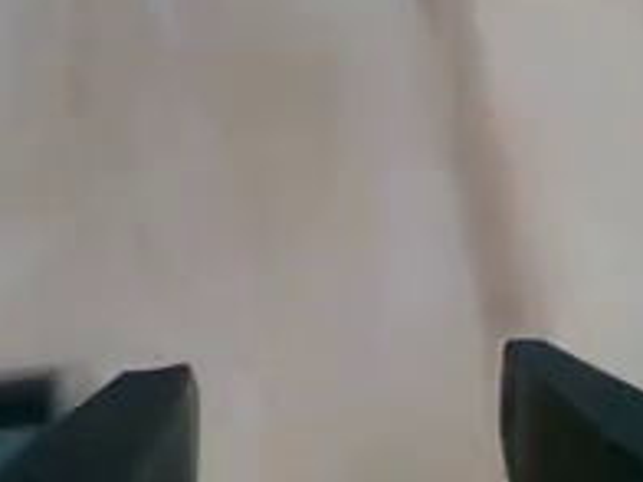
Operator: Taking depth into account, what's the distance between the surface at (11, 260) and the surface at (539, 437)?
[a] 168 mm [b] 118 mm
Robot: [a] 168 mm
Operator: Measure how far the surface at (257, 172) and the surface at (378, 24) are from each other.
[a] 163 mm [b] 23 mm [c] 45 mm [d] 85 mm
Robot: [c] 45 mm
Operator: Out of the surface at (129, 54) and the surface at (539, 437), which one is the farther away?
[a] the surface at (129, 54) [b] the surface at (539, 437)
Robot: [a] the surface at (129, 54)
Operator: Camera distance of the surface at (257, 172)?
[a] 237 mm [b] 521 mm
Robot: [a] 237 mm
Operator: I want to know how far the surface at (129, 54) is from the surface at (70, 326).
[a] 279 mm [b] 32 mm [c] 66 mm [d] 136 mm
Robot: [c] 66 mm
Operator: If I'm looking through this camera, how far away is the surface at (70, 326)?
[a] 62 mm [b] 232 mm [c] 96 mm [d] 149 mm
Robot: [b] 232 mm
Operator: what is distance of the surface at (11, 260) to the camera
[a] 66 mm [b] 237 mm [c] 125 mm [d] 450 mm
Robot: [b] 237 mm
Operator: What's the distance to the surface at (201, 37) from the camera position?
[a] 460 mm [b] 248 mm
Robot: [b] 248 mm
